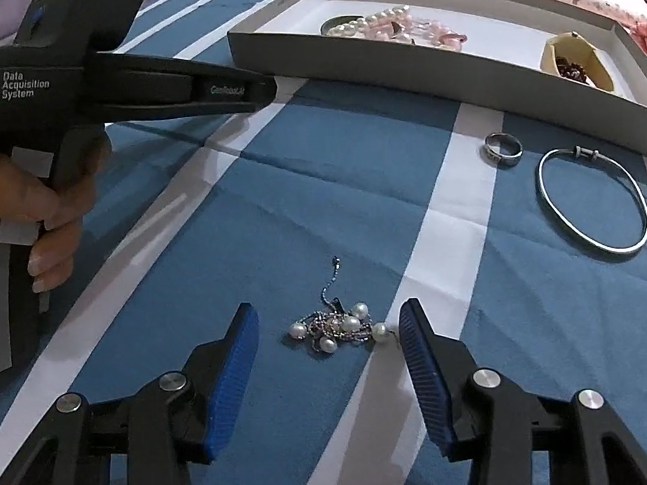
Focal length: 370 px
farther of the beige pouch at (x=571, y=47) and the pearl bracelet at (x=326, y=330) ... the beige pouch
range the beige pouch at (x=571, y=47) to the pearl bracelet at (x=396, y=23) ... 14.5 cm
